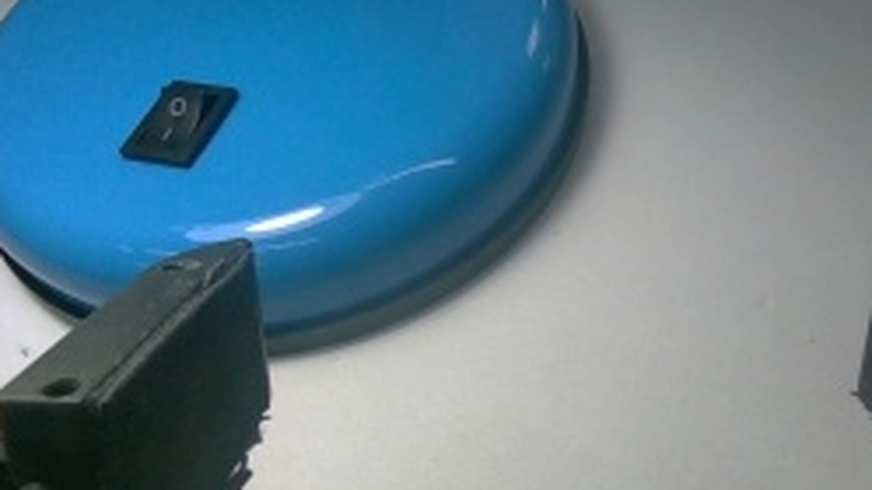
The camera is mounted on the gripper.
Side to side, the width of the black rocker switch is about 1.9 centimetres.
